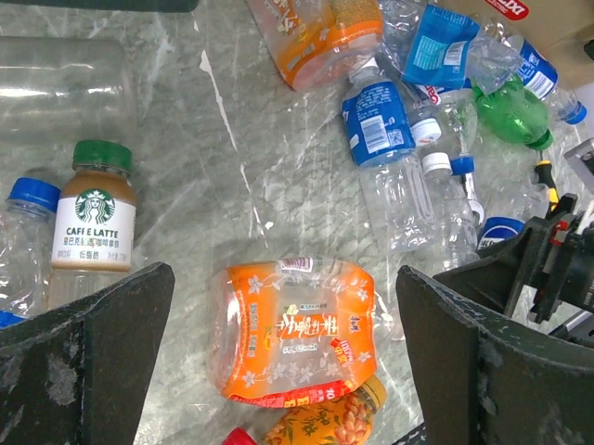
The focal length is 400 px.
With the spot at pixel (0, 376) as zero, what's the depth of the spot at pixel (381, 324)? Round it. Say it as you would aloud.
Thirty-six centimetres
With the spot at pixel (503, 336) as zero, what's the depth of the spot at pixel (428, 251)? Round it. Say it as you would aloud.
Thirty-eight centimetres
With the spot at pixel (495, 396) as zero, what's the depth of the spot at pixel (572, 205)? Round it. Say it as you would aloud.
Twenty-nine centimetres
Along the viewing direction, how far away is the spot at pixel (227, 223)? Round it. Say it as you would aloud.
Thirty-seven centimetres
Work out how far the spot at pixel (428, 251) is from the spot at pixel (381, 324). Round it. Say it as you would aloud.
Ten centimetres
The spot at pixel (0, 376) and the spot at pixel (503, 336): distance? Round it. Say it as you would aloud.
Nine centimetres
